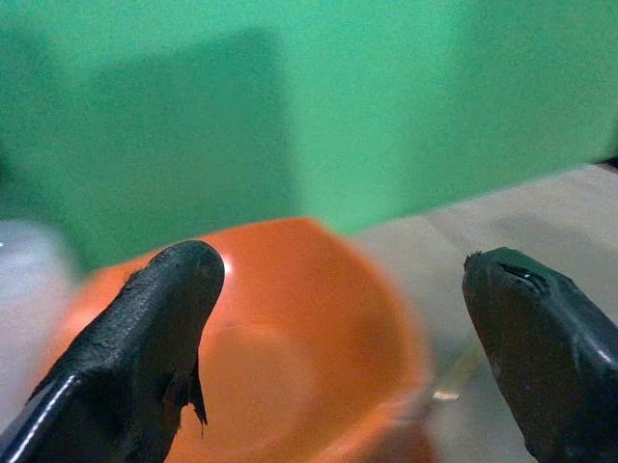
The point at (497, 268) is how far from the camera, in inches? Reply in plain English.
The point at (497, 268) lies at roughly 3.4 inches from the camera.
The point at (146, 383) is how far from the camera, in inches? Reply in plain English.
The point at (146, 383) lies at roughly 2.6 inches from the camera.
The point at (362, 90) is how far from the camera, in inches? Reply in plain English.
The point at (362, 90) lies at roughly 11.8 inches from the camera.
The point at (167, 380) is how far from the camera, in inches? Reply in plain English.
The point at (167, 380) lies at roughly 2.8 inches from the camera.
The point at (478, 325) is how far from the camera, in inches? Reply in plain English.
The point at (478, 325) lies at roughly 3.7 inches from the camera.
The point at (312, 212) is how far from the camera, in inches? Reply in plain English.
The point at (312, 212) lies at roughly 13.5 inches from the camera.
